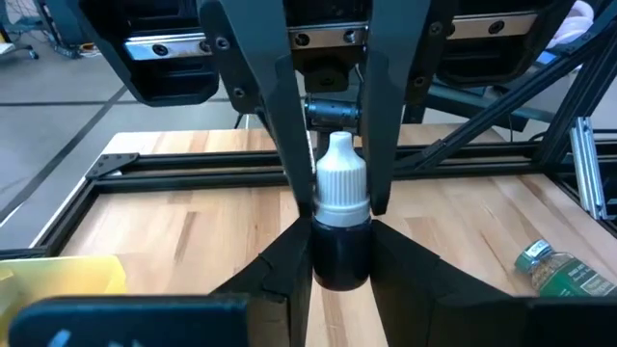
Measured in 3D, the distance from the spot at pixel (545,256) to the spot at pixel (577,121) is 0.256m.
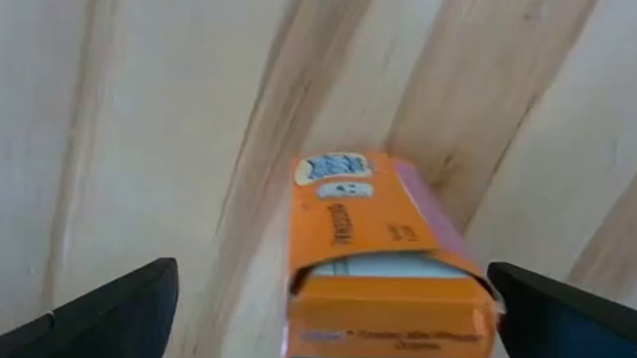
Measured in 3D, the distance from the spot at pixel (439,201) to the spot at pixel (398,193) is 0.054m.
